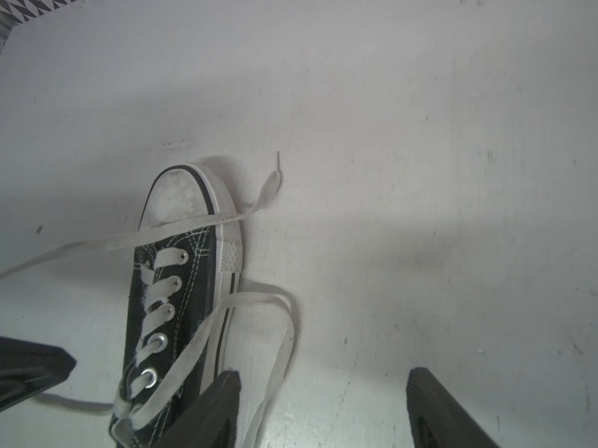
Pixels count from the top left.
1. From this vantage point, how far off is the spot at pixel [524, 101]?
16.0 cm
2. distance the spot at pixel [524, 101] and the spot at pixel [7, 167]
59.5 cm
3. How far off is the spot at pixel [188, 374] from the spot at pixel [284, 280]?
8.0 cm
4. Need depth of the spot at pixel [23, 233] from the camera.
30.1 cm
5. Checking: how far is the spot at pixel [188, 374] from my camera right now?
15.4 cm
